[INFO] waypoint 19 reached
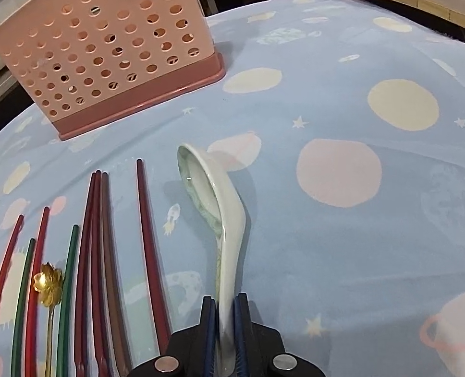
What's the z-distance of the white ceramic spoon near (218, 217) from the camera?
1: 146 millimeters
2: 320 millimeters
1
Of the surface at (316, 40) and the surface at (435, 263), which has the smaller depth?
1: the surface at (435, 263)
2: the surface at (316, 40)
1
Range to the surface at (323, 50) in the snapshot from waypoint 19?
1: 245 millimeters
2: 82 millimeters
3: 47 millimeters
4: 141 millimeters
1
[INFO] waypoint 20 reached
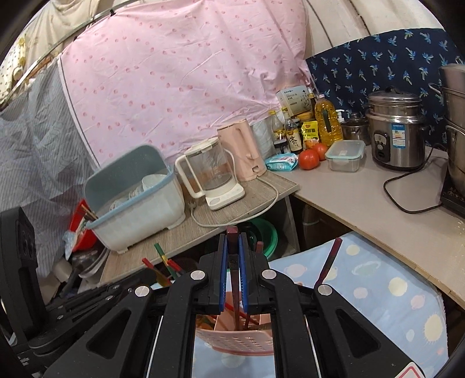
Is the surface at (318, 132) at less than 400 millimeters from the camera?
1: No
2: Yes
1
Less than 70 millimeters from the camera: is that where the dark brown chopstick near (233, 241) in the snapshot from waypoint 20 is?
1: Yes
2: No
2
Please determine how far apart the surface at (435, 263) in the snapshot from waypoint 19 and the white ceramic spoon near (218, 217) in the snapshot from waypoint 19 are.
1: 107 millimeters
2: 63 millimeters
1
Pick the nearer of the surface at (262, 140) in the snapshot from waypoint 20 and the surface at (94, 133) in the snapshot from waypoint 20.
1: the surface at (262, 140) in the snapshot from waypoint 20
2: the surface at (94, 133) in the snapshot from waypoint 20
2
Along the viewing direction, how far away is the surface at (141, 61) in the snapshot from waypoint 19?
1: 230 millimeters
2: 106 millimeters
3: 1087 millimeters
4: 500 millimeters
1
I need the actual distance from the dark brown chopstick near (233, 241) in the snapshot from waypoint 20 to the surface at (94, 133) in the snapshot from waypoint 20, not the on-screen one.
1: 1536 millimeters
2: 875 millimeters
2
